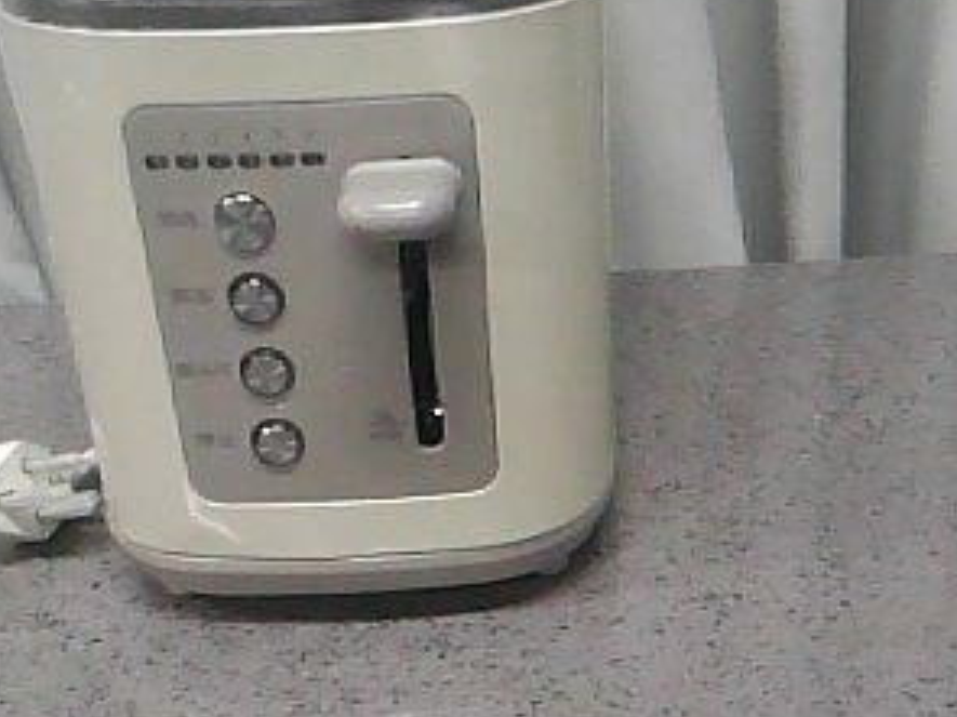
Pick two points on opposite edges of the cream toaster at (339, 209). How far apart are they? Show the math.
Actual span ≈ 14.2 cm
Opposite edges: (43, 218), (604, 202)
Span in pixels = sqrt((604 - 43)^2 + (218 - 202)^2) = 561 px
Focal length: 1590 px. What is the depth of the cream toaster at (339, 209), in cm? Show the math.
Distance from the camera = focal length * actual span / span in pixels = 1590 * 14.2 / 561 = 40.2 cm
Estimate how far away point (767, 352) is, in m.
0.605
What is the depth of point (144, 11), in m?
0.366
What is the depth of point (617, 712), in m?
0.421
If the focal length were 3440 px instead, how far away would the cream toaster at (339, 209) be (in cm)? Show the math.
Distance from the camera = focal length * actual span / span in pixels = 3440 * 14.2 / 561 = 87.1 cm
